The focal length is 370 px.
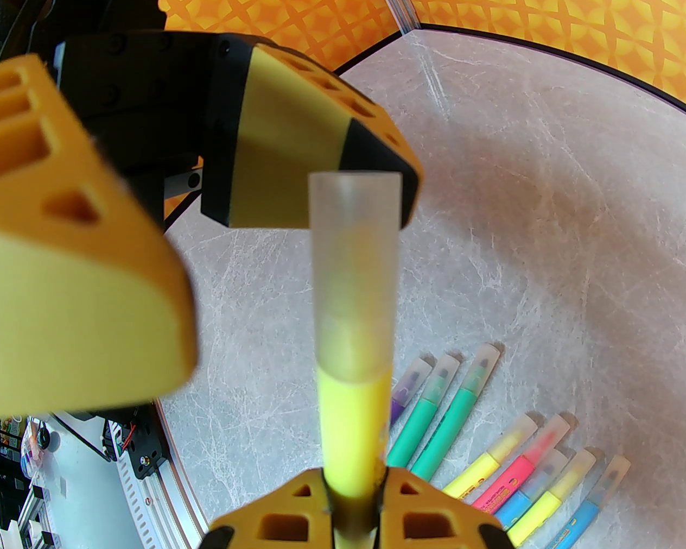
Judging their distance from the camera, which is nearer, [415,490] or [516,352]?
[415,490]

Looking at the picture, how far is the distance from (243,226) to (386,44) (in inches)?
27.13

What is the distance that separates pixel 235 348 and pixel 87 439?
1.087 ft

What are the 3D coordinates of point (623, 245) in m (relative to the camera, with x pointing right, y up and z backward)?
(0.232, 0.028, -0.232)

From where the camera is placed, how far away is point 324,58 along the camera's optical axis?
0.60 meters

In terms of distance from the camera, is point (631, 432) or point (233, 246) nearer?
point (631, 432)

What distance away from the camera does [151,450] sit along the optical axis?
0.32 metres

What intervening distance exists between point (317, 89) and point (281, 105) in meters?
0.01

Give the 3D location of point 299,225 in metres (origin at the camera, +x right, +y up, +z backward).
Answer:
(-0.012, 0.013, -0.098)

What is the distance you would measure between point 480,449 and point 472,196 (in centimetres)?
22.4

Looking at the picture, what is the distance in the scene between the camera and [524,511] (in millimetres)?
171

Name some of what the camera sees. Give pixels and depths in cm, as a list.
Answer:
- yellow marker (351, 419): 6.6 cm

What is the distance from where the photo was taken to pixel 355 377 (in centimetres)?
6.4

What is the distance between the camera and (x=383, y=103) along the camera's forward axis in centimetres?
47.5

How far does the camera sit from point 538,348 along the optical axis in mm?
230

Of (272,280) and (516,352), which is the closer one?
(516,352)

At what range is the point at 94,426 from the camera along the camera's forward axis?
406mm

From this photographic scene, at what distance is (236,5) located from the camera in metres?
0.46
